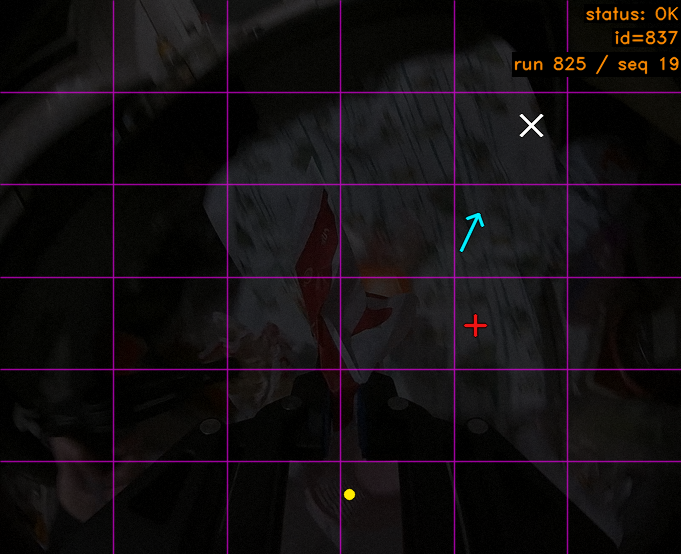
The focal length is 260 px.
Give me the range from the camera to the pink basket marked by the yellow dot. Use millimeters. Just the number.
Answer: 409
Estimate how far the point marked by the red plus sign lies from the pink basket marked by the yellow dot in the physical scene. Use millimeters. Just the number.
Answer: 418
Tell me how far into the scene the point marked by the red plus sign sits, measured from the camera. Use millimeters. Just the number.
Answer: 357
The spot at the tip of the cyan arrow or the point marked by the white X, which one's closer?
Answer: point marked by the white X
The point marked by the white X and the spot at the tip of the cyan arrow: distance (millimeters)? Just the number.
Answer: 182
